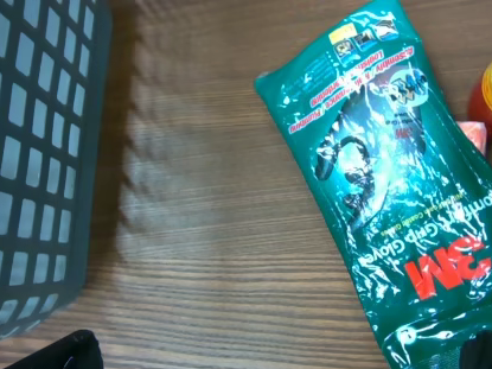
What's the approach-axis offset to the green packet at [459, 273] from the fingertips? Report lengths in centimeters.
15.5 cm from the fingertips.
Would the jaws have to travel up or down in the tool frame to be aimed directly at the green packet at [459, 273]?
You'd move down.
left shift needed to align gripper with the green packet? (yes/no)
No
